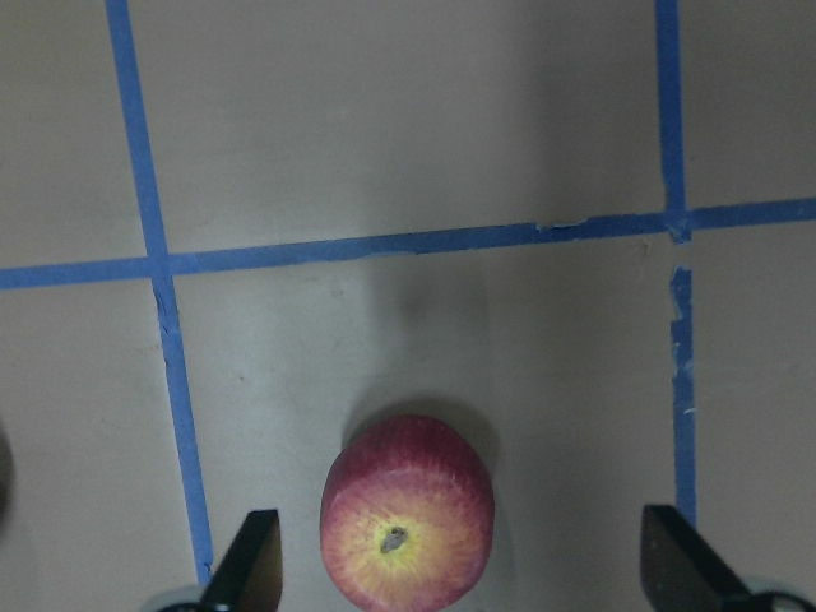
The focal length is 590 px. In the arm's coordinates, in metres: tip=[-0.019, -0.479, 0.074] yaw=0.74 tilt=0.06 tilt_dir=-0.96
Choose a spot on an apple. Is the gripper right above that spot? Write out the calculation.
Apple: at (406, 510)
Where the gripper would land: (441, 383)
Offset right in the image ~ -0.016 m
Offset up in the image ~ -0.031 m
Image right, in the arm's axes = (cos(yaw), sin(yaw)) = (cos(0.74), sin(0.74)) = (0.738, 0.674)
Image up, in the arm's axes = (-sin(yaw), cos(yaw)) = (-0.674, 0.738)
Move = offset right * image right + offset up * image up = -0.016 * (0.738, 0.674) + (-0.031) * (-0.674, 0.738) = (0.009, -0.034) m
Target = tip + move = (-0.019, -0.479) + (0.009, -0.034) = (-0.010, -0.513) m
Distance to move = sqrt(0.009**2 + (-0.034)**2) = 0.035 m
Lined up (within 0.02 m)? 0.035 >= 0.02, so no
